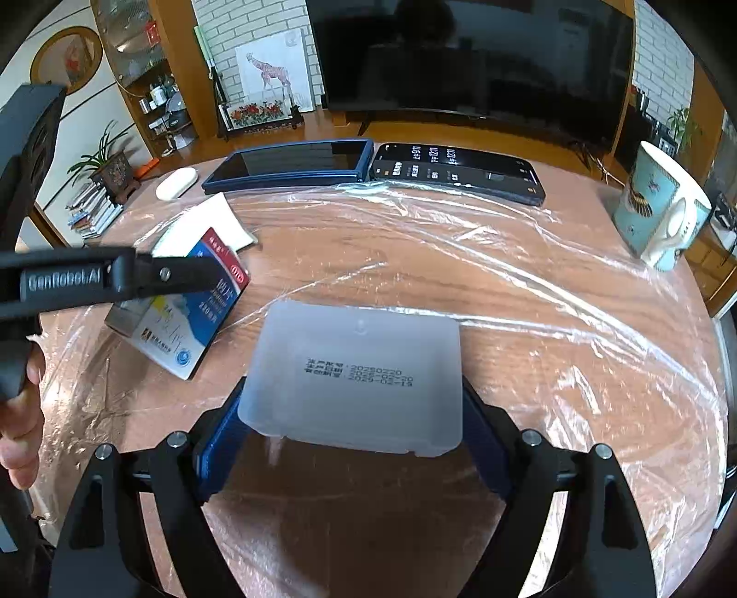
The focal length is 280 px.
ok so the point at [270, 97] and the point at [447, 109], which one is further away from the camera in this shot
It would be the point at [270, 97].

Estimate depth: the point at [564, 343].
It's 0.119 m away.

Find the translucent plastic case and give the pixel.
[359, 364]

